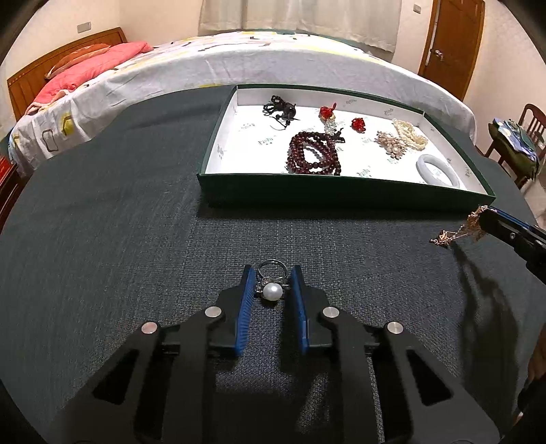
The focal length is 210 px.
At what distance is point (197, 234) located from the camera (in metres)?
0.145

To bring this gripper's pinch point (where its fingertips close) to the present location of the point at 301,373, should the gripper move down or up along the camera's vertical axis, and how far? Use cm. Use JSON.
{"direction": "down", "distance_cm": 5.0}

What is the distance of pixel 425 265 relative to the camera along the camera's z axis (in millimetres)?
134

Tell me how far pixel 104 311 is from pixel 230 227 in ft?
0.381

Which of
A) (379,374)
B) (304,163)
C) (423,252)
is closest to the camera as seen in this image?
(379,374)

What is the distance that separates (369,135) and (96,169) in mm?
362

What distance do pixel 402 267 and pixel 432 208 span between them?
0.259 feet

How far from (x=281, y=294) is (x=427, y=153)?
0.948 feet

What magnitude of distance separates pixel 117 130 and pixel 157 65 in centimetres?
26.0

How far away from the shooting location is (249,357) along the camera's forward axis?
98mm

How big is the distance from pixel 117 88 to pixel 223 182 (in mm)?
574

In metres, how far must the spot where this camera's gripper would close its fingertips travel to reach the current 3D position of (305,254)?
0.026

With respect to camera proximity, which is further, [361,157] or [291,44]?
[291,44]

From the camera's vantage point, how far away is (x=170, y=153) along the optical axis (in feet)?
0.674

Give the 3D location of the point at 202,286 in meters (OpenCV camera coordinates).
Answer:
(-0.044, 0.041, 0.122)

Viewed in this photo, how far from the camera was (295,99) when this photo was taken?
273 millimetres

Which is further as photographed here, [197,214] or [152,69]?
[152,69]

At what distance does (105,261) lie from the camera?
4.93 inches

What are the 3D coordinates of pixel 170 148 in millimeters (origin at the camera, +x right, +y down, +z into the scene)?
(-117, -82, 211)

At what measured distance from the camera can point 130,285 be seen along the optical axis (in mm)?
117

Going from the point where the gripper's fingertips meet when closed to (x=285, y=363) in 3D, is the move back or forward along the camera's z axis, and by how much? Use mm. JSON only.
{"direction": "back", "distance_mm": 34}

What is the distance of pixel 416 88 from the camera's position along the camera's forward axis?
37.5cm

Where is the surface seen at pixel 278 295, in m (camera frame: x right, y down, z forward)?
(0.003, 0.042, 0.114)

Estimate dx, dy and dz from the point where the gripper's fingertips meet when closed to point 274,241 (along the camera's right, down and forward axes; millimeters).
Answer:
(1, -20, 14)

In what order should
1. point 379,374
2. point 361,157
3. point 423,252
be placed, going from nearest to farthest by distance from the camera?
point 379,374 < point 423,252 < point 361,157

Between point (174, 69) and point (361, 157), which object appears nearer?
point (361, 157)

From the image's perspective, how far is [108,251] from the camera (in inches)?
5.12
